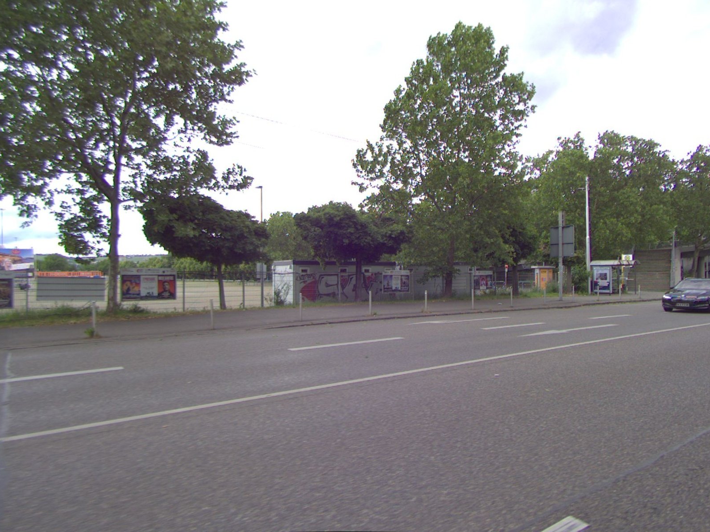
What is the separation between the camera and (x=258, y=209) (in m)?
21.1

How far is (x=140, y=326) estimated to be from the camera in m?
12.4

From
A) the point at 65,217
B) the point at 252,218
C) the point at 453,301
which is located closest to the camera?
the point at 65,217

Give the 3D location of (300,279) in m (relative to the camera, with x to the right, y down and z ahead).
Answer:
(-2.94, 0.67, 23.45)

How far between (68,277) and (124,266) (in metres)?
1.78

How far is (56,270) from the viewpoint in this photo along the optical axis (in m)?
14.7

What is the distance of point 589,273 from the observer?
35472 mm

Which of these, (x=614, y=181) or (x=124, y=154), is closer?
(x=124, y=154)

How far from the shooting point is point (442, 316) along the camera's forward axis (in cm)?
1505

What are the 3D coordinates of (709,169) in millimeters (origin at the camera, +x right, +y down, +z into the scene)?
(42284, -11062, 52861)

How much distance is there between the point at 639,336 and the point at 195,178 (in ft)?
44.7

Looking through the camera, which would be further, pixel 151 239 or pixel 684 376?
pixel 151 239

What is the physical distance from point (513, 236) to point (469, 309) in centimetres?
1049

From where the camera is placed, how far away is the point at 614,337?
9.69m

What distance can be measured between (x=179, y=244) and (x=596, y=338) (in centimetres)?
1365

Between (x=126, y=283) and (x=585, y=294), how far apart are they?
2610 cm

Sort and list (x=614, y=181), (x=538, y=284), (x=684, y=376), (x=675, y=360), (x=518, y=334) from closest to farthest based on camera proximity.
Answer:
(x=684, y=376), (x=675, y=360), (x=518, y=334), (x=538, y=284), (x=614, y=181)

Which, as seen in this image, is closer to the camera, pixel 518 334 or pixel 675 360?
pixel 675 360

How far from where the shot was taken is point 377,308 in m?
16.9

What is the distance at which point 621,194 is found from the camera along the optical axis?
45061mm

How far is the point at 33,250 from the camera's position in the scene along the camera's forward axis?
7698cm

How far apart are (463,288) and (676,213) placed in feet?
136

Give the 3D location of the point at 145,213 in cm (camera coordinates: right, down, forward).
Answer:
(-770, -184, 1591)
